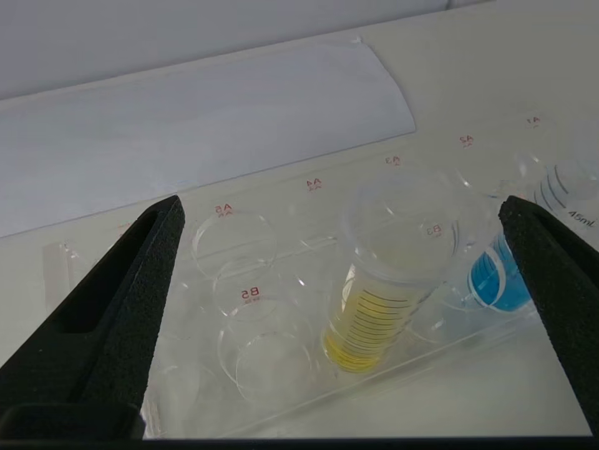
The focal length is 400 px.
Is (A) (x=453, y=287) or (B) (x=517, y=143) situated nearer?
(A) (x=453, y=287)

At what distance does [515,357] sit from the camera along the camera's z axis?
20.1 cm

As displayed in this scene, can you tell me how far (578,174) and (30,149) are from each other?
28.8cm

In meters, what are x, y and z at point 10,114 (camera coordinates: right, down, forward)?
(-0.189, -0.072, 0.267)

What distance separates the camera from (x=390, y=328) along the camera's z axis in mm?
119

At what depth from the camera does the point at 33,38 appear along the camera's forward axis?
258 millimetres

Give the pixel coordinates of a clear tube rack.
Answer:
(267, 375)

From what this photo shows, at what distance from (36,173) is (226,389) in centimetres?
17.4

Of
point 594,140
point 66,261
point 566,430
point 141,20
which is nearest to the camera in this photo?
point 594,140

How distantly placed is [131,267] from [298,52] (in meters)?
0.261

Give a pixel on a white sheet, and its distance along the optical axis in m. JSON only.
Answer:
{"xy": [167, 138], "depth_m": 0.261}

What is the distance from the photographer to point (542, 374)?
197mm

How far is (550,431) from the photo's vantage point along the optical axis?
0.605 feet

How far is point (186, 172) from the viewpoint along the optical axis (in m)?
0.249

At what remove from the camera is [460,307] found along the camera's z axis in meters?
0.208

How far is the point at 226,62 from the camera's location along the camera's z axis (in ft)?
0.980

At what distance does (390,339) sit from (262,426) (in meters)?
0.087

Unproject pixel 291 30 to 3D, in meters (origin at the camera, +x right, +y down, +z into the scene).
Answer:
(-0.006, -0.153, 0.316)

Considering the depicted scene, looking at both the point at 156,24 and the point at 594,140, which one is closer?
the point at 594,140
